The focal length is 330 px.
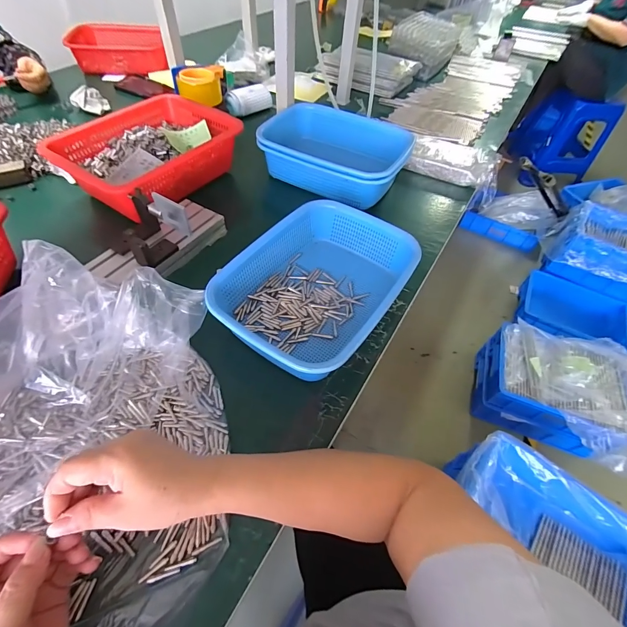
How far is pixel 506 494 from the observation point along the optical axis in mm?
838

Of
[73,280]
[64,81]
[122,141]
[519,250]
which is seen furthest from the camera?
[519,250]

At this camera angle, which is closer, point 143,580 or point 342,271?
point 143,580

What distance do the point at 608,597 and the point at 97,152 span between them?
141.5 centimetres

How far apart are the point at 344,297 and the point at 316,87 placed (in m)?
0.849

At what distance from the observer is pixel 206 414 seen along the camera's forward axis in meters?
0.386

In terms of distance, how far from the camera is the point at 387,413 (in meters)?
1.090

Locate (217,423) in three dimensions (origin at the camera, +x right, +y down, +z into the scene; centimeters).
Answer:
(-11.4, 13.0, 38.1)

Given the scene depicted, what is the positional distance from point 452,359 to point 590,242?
76.8 centimetres

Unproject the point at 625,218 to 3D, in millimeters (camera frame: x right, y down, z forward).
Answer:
(1425, -435, 1549)

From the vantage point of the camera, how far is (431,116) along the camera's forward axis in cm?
83.9

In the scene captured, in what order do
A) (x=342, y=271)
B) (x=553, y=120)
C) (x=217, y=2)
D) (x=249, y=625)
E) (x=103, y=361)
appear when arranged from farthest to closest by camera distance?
(x=553, y=120) > (x=217, y=2) > (x=249, y=625) > (x=342, y=271) > (x=103, y=361)

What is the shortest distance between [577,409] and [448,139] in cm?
85.7

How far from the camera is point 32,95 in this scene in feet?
2.730

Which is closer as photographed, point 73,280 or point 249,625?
point 73,280

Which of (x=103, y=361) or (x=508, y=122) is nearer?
(x=103, y=361)

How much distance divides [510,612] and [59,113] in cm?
118.2

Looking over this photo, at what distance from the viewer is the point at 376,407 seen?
1.111m

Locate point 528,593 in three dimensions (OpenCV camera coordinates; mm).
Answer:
(121, 159, 186)

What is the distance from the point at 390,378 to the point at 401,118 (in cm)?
78.7

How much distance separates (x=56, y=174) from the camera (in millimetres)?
662

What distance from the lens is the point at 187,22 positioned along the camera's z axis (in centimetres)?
148.0

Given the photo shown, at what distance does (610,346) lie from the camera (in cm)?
114.9
